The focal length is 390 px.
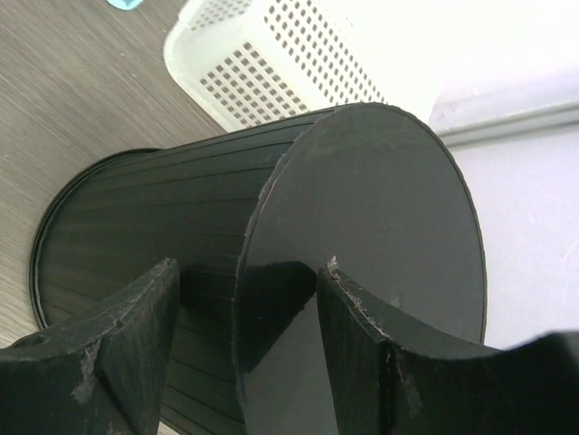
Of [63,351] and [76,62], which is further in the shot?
[76,62]

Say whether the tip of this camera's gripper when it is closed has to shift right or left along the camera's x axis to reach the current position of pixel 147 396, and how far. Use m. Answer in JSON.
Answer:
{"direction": "left", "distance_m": 0.021}

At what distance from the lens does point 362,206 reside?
6.68 inches

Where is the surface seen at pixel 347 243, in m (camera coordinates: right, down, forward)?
(0.024, 0.011, 0.164)

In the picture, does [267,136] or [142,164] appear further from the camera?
[142,164]

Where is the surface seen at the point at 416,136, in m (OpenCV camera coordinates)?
(0.061, -0.039, 0.196)

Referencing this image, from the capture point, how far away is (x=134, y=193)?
214 millimetres

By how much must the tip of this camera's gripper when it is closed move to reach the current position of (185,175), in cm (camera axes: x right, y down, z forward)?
(-3.3, -4.0, 3.3)

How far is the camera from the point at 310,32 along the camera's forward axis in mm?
397

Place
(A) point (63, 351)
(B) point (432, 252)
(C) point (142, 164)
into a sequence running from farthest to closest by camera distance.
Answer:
(C) point (142, 164), (B) point (432, 252), (A) point (63, 351)

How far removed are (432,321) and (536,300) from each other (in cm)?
33.4

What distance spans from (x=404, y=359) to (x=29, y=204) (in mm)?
345

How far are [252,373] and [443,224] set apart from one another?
0.135 meters

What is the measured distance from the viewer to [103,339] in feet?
0.237

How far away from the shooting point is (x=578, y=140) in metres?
0.571

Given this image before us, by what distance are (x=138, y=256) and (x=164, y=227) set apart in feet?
0.079

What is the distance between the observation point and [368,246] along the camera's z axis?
0.173m

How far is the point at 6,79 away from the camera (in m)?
0.304

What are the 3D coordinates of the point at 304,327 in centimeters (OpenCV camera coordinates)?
(0.5, 4.1, 14.8)

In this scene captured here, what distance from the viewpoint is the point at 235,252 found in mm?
131

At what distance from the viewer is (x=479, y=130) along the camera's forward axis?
0.682m

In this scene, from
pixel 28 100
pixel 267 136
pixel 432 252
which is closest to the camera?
pixel 267 136

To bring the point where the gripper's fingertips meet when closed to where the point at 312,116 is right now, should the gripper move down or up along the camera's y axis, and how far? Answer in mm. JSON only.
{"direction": "up", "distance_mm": 59}

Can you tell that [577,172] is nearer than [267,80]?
No

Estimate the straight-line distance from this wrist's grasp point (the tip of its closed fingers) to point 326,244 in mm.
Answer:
33

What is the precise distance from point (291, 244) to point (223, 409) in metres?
0.062

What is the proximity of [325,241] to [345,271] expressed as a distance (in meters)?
0.018
